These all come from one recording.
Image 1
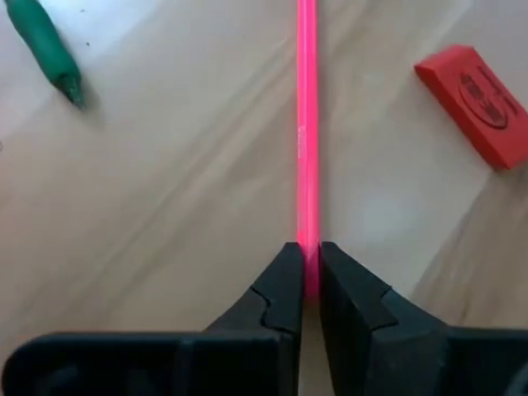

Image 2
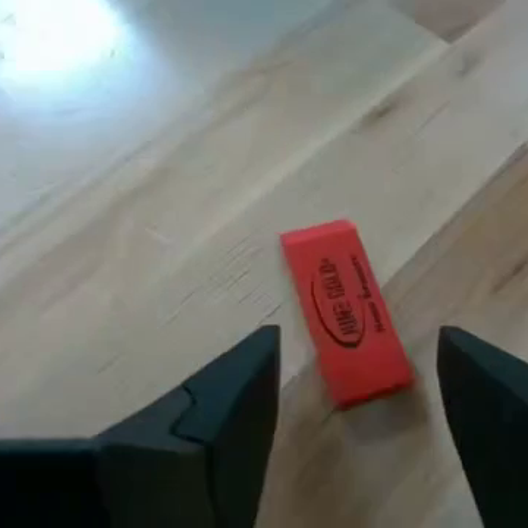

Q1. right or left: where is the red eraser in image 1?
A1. right

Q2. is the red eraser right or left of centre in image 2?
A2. right

